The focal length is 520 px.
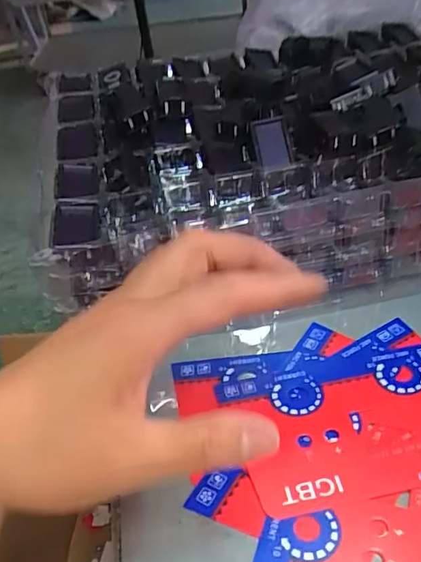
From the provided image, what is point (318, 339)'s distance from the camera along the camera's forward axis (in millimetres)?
318

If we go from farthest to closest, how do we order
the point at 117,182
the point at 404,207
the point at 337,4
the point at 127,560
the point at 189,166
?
the point at 337,4 → the point at 189,166 → the point at 117,182 → the point at 404,207 → the point at 127,560

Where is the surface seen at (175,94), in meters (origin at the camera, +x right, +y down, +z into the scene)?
(-0.026, -0.140, 0.415)

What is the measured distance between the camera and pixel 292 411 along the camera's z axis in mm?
275

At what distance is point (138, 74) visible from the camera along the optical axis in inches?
18.94

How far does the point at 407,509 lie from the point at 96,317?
166 mm

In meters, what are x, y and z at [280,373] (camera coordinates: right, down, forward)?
(0.041, 0.055, 0.299)

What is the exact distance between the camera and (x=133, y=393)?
18.7 centimetres

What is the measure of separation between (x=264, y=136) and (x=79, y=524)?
2.965 ft

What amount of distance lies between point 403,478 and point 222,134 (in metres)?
0.26

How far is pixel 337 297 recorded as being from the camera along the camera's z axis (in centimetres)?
34.0

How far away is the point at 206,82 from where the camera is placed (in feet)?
1.54

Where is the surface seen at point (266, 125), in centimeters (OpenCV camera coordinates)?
(3.9, -10.5, 36.9)

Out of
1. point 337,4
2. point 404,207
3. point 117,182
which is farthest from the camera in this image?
point 337,4

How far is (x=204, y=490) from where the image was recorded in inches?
9.63

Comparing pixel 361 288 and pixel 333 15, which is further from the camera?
pixel 333 15

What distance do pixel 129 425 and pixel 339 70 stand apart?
1.284 feet

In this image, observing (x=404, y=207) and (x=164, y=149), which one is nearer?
(x=404, y=207)

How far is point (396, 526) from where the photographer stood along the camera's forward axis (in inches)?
8.74

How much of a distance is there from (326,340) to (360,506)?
0.360 feet

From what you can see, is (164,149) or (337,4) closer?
(164,149)

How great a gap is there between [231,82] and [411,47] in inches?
6.30

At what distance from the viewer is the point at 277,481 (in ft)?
0.80
